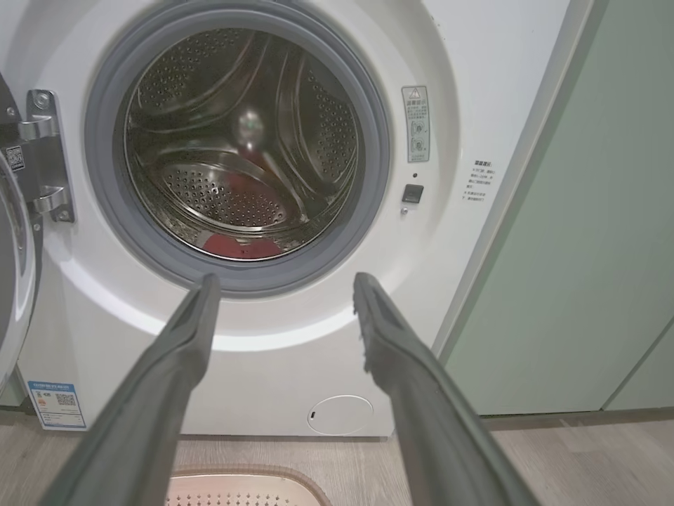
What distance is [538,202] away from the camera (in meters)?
0.447

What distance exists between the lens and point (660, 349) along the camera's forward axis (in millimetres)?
674

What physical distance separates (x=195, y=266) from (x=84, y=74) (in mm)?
245

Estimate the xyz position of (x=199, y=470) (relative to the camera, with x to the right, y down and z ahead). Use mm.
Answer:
(-169, 268, 407)

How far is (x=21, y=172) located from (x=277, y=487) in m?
0.457

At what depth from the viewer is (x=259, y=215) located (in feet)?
1.382

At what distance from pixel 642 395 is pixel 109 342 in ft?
3.250

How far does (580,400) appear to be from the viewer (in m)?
0.708

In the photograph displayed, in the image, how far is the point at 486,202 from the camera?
42.5 centimetres

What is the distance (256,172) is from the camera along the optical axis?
1.291 ft

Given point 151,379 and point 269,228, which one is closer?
point 151,379

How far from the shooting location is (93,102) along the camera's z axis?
1.000 feet

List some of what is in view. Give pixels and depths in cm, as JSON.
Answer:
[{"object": "steel drum", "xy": [243, 148], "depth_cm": 37.8}]

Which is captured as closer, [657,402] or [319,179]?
[319,179]

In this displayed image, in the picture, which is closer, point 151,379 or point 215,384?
point 151,379

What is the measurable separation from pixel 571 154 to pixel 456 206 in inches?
5.75

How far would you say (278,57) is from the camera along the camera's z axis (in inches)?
12.92

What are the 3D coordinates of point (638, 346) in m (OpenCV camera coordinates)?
(0.533, 0.166, 0.654)
